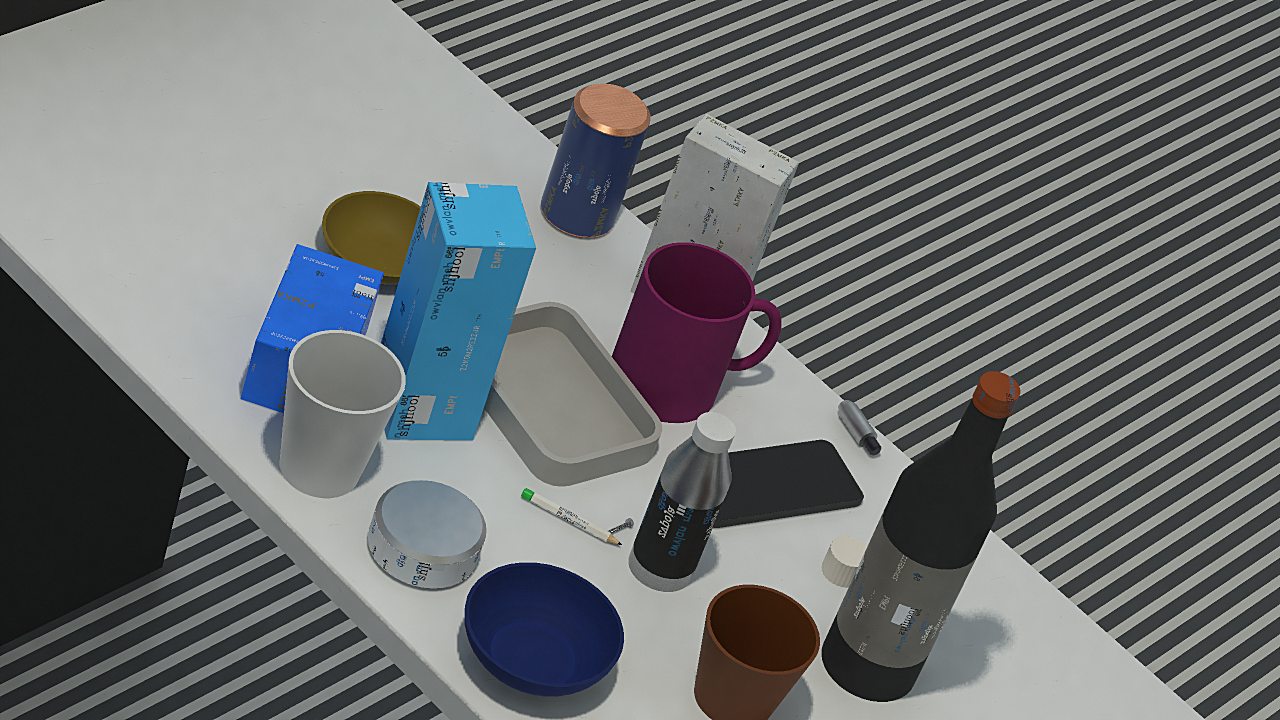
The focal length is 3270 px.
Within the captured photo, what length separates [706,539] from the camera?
2.471m

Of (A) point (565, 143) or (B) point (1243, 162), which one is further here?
(B) point (1243, 162)

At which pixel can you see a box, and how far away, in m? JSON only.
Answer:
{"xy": [307, 311], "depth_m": 2.517}

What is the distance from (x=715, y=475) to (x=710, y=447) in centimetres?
2.7

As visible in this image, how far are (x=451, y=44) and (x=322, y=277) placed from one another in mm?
1863

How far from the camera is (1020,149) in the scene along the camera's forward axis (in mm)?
4550

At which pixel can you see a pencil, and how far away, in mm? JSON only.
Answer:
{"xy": [569, 516], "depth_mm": 2515}

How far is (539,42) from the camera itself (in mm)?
4433

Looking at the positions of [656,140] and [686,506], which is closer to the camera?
[686,506]

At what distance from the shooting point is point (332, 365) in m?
2.467

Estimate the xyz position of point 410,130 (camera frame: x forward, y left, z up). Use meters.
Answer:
(2.813, 0.198, 0.198)

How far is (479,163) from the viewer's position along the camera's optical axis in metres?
2.806

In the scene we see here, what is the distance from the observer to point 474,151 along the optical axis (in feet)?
9.238

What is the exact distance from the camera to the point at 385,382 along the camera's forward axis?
245.7cm

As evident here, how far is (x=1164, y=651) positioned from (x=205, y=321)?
1.680 metres

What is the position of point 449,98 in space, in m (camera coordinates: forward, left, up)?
(2.859, 0.167, 0.229)

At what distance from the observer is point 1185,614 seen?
155.54 inches

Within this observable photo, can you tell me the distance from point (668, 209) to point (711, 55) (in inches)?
73.62

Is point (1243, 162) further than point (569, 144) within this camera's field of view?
Yes
